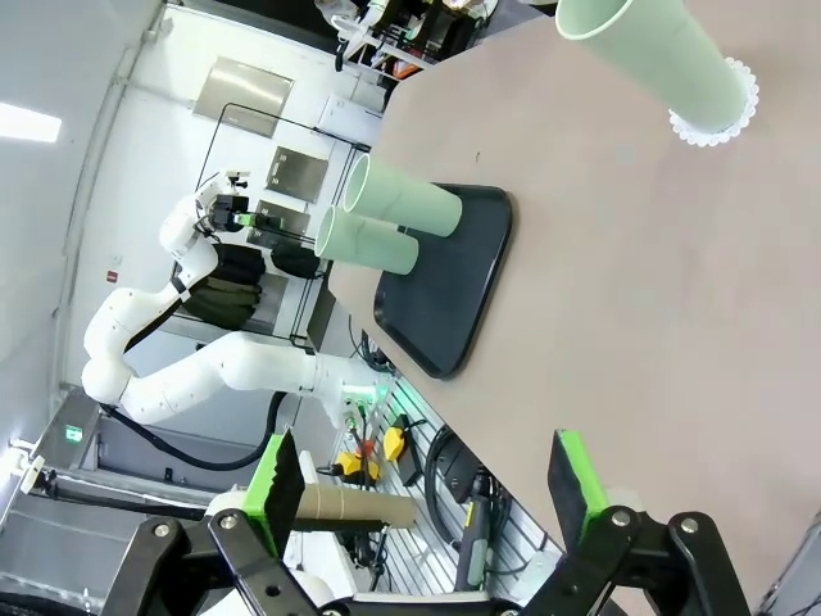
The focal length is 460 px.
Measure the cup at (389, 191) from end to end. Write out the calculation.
Physical span ≈ 17.0 cm
Edges: (349, 180), (460, 211)
Span in the image = sqrt((460 - 349)^2 + (211 - 180)^2) = 115 px
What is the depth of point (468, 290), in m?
0.603
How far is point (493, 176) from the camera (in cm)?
61.4
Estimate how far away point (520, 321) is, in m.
0.504
